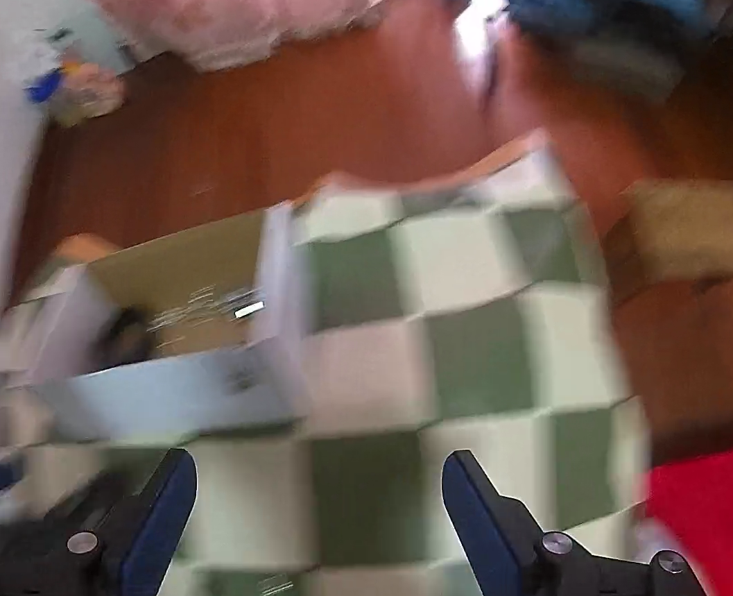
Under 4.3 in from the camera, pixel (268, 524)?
Nope.
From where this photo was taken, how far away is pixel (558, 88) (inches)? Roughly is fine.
Somewhere near 35 in.
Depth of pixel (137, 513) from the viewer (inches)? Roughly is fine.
3 in, roughly.
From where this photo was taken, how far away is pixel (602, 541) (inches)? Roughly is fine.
9 in.
